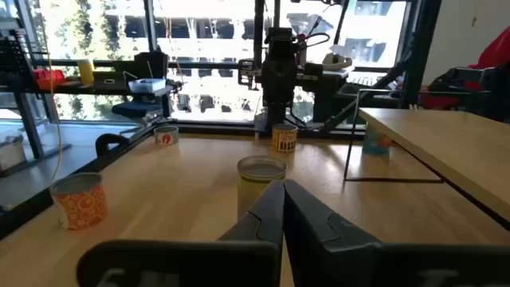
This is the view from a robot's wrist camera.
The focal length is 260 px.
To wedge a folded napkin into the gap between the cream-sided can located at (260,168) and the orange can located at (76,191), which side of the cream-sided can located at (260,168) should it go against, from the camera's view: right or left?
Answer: Left.
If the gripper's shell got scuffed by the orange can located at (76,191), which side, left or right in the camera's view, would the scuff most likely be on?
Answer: Left.
